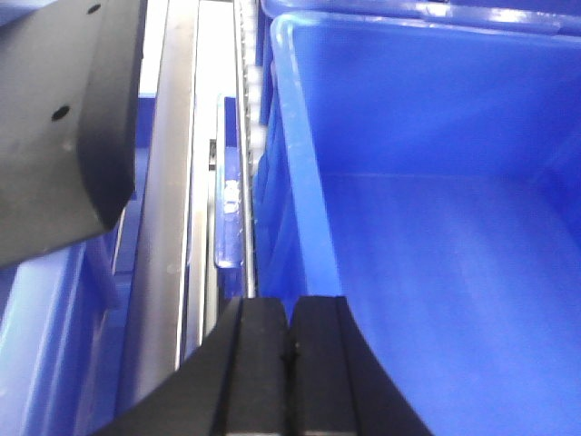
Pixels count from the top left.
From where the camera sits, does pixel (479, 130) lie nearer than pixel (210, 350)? No.
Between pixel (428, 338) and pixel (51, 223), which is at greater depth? Pixel (428, 338) sits farther back.
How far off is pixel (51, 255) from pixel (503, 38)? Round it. roughly 35 centimetres
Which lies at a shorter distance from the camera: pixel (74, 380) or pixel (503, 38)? Pixel (74, 380) sits closer.
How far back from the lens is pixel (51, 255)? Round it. The camera is 20 centimetres from pixel (51, 255).
